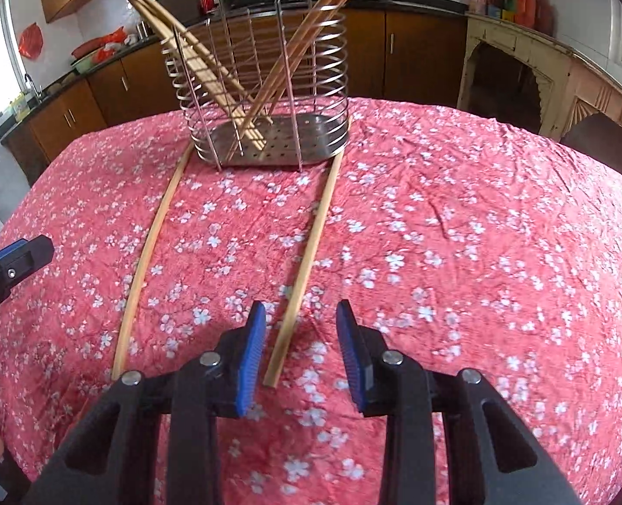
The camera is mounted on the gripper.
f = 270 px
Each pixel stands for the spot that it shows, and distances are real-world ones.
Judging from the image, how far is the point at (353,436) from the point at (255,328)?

Looks like 71 mm.

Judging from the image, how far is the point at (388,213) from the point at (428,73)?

Looks like 1295 mm.

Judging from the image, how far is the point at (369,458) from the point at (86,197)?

Looks like 363 mm.

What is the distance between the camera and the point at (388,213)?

About 181 mm.

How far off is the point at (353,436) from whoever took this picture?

Roughly 102 mm.

